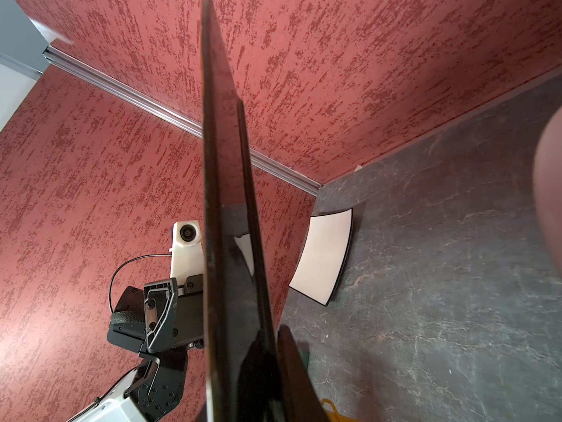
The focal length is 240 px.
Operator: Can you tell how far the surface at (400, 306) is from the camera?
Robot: roughly 15.3 in
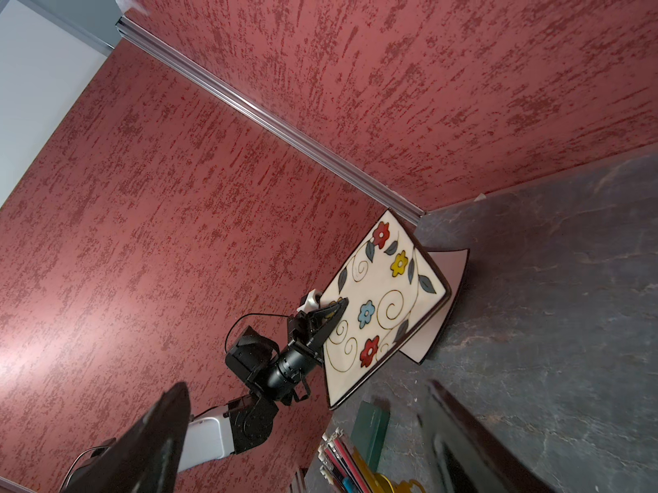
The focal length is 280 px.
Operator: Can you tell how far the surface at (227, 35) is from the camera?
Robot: roughly 21.2 in
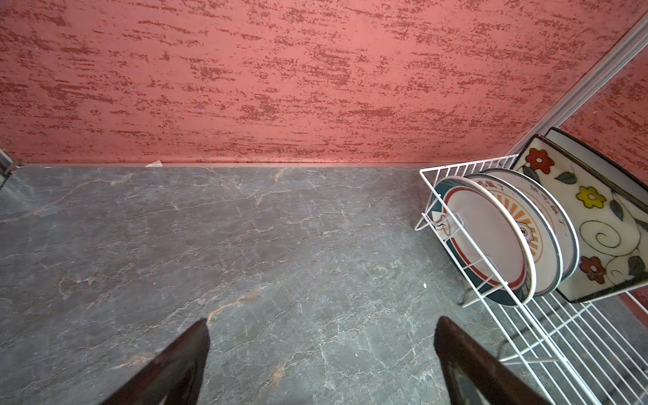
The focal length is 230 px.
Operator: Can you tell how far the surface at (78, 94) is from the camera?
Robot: roughly 13.5 in
